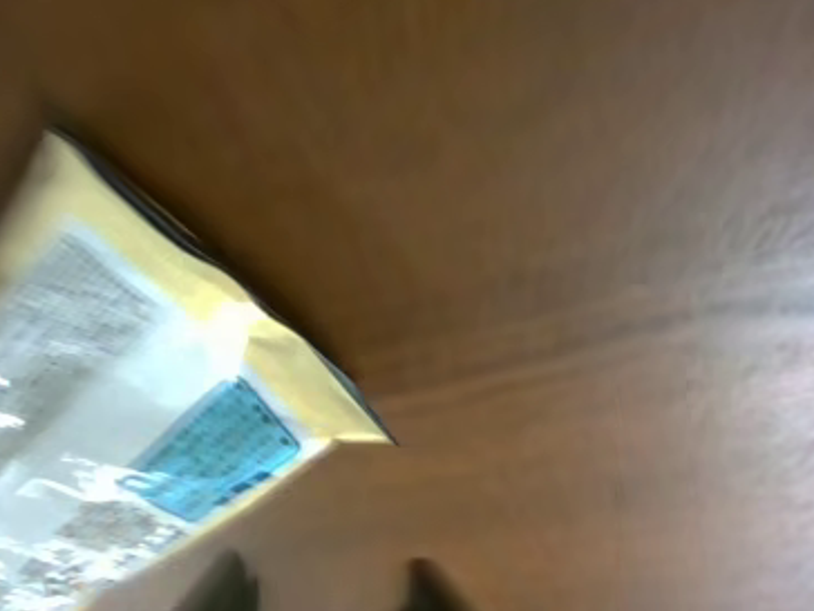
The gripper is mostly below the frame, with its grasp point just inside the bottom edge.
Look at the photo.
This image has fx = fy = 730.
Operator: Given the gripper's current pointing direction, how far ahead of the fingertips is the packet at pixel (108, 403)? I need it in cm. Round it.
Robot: 13 centimeters
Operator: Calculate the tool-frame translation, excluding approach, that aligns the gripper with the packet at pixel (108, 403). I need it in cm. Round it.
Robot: 7 centimeters left, then 5 centimeters down
